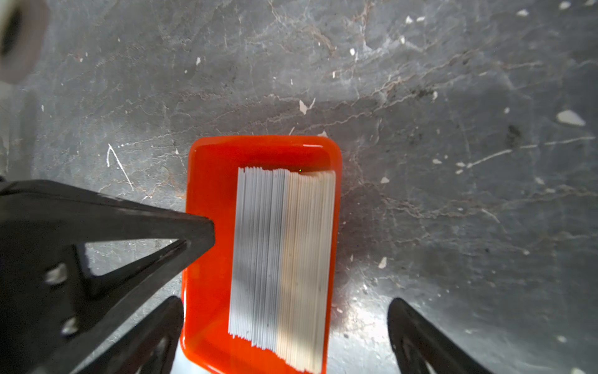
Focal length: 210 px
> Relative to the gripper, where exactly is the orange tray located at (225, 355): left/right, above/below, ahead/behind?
left 3.6 cm, down 5.8 cm, forward 1.1 cm
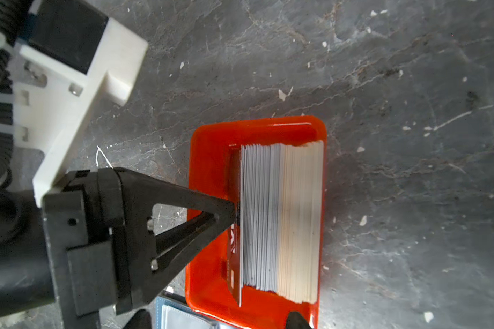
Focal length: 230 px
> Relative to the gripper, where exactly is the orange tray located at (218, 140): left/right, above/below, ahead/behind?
right 0.2 cm, up 3.6 cm, forward 11.7 cm
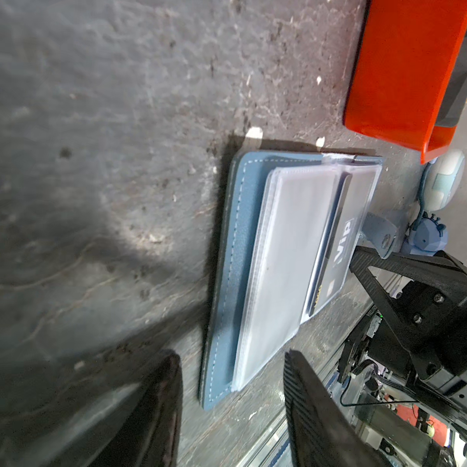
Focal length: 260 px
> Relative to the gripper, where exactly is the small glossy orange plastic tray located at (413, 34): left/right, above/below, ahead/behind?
right 7.2 cm, up 10.3 cm, forward 6.1 cm
